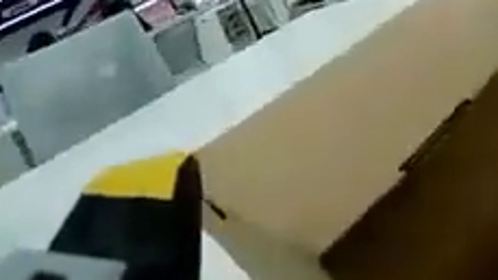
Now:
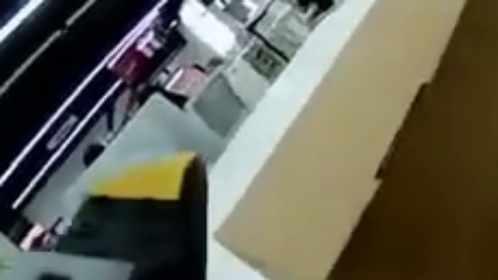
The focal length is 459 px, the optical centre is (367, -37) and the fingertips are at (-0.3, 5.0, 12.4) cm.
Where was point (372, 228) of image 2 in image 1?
[379, 218]
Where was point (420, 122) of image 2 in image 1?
[451, 133]
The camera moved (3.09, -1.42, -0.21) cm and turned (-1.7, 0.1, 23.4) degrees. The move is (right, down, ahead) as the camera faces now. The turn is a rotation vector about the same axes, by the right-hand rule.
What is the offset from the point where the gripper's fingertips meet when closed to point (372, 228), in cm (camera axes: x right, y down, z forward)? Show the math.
Same point in image 1: (379, 218)
Lens distortion: too large to triangulate
Depth ≈ 12.9 cm
Right of the camera ≈ 0.2 cm
Down from the camera ≈ 8.5 cm
From the fingertips = (right, down, depth) - fingertips = (0.2, 8.5, 12.9) - (-0.3, 5.0, 12.4) = (0.5, 3.5, 0.5) cm
Between the fingers? no
